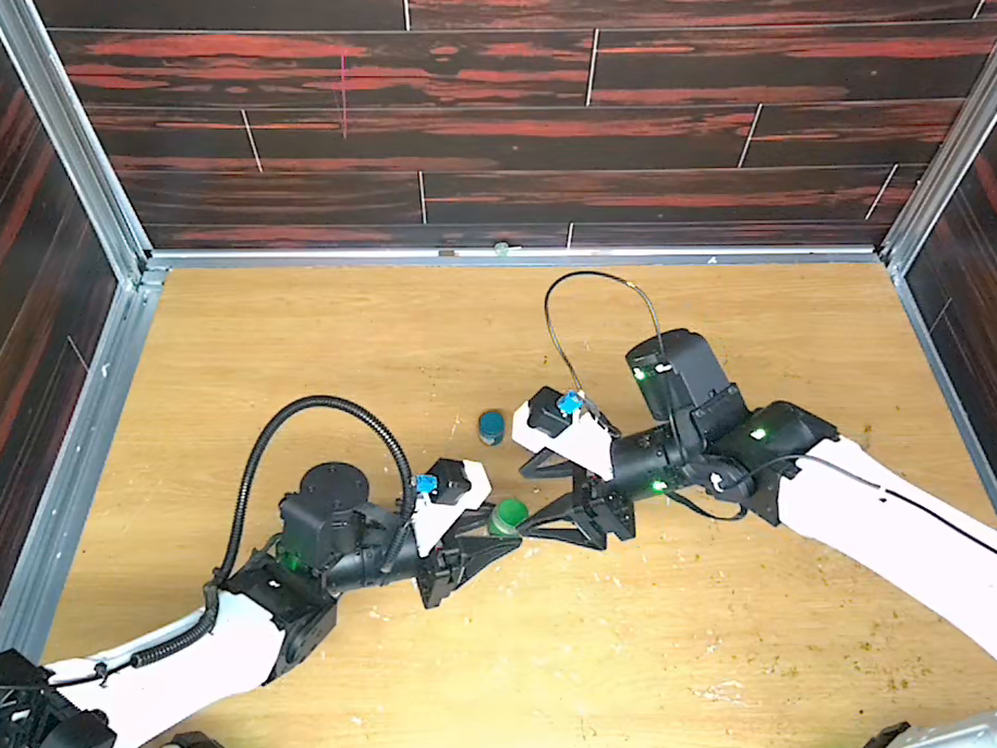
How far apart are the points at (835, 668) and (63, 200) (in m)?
1.119
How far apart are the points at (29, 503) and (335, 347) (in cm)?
42.9
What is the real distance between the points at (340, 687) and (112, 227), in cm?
73.4
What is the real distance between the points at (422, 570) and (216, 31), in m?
0.673
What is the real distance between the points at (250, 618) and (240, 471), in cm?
15.6
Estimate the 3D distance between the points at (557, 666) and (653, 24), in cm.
73.8
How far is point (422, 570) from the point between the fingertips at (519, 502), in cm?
11.0
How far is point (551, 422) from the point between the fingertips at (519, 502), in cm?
14.0
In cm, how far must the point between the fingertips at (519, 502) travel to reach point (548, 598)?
20.3
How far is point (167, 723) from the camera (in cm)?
52.3
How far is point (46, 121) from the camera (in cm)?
102.3
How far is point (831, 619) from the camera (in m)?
0.885
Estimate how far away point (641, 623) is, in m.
0.881
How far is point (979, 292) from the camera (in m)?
1.069
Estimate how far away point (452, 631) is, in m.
0.884
